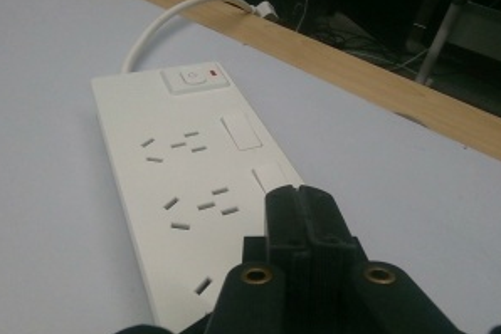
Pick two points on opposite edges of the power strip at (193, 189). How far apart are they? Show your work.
Physical size: about 8.3 cm
Edge pixels: (125, 208), (289, 163)
Size in pixels = sqrt((289 - 125)^2 + (208 - 163)^2) = 170 px
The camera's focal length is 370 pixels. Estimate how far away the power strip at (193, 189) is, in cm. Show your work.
Distance = focal length * physical size / size in pixels = 370 * 8.3 / 170 = 18.1 cm
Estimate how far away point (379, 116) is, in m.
0.270
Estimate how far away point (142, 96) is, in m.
0.216
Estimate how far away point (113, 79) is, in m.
0.224
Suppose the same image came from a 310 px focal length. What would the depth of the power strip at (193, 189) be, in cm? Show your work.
Distance = focal length * physical size / size in pixels = 310 * 8.3 / 170 = 15.1 cm
